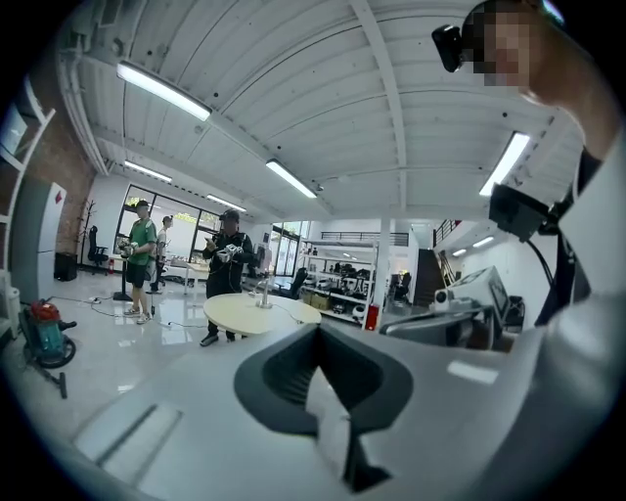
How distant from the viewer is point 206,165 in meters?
2.385

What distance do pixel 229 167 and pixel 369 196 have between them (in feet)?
9.899

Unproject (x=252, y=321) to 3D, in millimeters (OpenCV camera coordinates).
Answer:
(-415, 462, 869)

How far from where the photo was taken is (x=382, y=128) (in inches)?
54.66

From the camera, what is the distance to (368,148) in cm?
175.9

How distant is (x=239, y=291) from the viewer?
1.586 meters

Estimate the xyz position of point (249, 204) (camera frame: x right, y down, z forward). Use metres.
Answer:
(-1.949, -1.352, 4.017)

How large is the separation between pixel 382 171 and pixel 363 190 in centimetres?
80.1

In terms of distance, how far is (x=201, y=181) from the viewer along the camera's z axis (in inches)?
103.84

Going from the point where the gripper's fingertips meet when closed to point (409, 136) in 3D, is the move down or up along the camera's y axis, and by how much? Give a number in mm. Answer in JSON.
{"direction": "up", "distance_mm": 1477}

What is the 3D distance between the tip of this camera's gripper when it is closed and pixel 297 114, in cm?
210.9

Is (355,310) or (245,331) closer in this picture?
(245,331)

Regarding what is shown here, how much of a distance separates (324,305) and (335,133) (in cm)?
319.2

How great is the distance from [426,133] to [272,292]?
3.944 meters

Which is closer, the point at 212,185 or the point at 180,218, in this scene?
the point at 212,185

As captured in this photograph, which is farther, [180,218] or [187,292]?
[180,218]

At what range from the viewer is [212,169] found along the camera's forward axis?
8.334ft

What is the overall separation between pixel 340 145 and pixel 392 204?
6.753 feet

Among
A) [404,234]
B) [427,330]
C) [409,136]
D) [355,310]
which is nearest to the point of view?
[427,330]

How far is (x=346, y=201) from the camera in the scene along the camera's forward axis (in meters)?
3.496

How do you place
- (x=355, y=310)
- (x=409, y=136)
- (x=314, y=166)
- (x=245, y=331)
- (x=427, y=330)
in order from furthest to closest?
(x=355, y=310), (x=314, y=166), (x=409, y=136), (x=245, y=331), (x=427, y=330)

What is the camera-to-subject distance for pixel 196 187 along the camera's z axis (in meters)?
3.196

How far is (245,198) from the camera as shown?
3693 mm

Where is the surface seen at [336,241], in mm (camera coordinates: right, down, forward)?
(489, -232, 3463)

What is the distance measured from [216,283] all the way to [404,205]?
11.725 feet

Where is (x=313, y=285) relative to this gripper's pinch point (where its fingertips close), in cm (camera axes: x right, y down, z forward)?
(-7.9, 80.0, 349.6)

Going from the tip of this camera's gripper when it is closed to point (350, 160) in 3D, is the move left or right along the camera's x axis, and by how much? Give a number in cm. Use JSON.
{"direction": "right", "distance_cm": 53.5}
